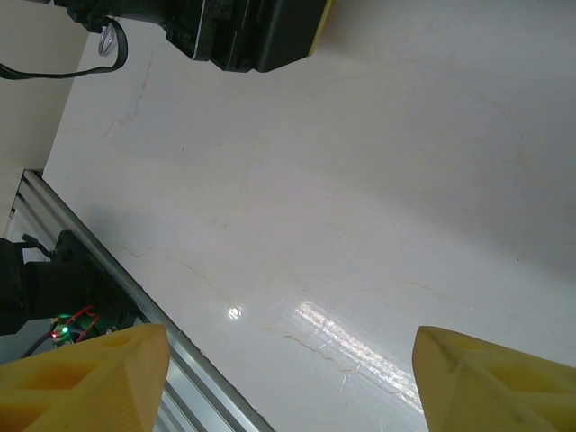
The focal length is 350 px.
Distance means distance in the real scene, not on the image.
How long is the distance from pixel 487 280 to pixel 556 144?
0.078 m

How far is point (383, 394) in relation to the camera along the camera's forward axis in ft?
0.694

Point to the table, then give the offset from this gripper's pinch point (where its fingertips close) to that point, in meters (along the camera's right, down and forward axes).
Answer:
(359, 180), offset (0.048, -0.058, 0.145)

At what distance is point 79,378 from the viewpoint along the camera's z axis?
0.235ft

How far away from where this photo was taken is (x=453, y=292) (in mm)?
197

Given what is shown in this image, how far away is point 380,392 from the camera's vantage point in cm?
21.3

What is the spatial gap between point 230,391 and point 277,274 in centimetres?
10.5

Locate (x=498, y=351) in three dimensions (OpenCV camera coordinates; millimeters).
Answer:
(46, 29, 76)

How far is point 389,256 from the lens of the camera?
22.1 cm

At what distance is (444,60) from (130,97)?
0.363 metres

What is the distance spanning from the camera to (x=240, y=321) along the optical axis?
28.3 cm

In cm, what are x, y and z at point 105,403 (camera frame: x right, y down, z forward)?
(-3.3, 3.5, 6.4)

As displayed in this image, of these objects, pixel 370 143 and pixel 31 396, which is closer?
pixel 31 396

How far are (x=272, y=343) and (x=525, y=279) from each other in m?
0.169

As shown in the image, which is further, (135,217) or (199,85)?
(135,217)

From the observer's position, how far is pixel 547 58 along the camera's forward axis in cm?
18.6

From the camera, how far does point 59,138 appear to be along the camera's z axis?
0.538 metres
